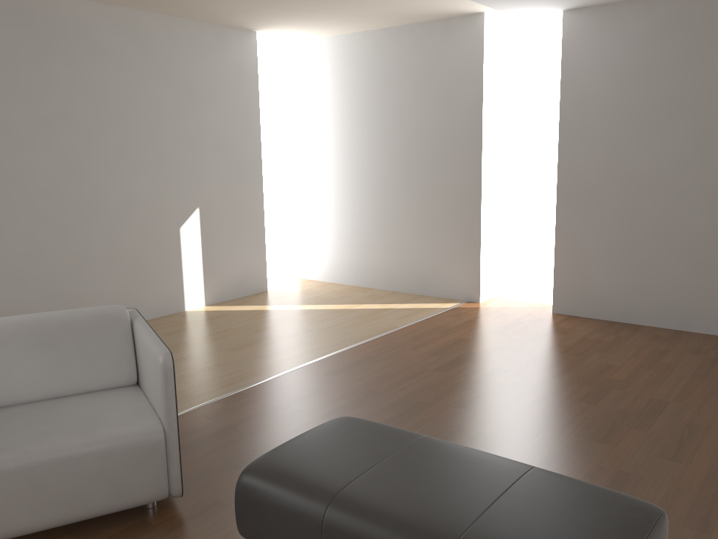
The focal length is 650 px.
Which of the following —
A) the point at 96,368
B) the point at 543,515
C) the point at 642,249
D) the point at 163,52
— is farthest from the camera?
the point at 163,52

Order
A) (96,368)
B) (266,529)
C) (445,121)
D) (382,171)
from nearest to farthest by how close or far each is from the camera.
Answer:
(266,529) < (96,368) < (445,121) < (382,171)

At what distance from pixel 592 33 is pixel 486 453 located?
158 inches

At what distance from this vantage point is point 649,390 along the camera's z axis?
3825 mm

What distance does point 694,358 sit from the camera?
4385 mm

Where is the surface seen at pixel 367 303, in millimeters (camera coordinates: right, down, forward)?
(76, 324, 6179)

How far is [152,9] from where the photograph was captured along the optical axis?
5.39 metres

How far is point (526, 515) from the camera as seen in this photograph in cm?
191

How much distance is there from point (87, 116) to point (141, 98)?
523mm

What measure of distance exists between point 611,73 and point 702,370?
2387 mm

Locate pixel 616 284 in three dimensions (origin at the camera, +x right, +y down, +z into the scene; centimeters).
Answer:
(210, 12, 533)

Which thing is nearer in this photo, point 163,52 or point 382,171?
point 163,52

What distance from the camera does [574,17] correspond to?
17.1 ft

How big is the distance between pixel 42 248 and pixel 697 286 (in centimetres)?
497

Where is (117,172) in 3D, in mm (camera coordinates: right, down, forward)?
(-1974, -791, 5351)

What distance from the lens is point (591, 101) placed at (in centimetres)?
523

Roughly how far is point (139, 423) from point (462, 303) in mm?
4001

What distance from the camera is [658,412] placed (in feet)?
11.5

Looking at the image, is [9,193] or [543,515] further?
[9,193]

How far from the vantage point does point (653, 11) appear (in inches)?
191

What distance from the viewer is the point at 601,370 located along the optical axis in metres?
4.20

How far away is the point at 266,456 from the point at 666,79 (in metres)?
4.21

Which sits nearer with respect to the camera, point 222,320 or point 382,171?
point 222,320
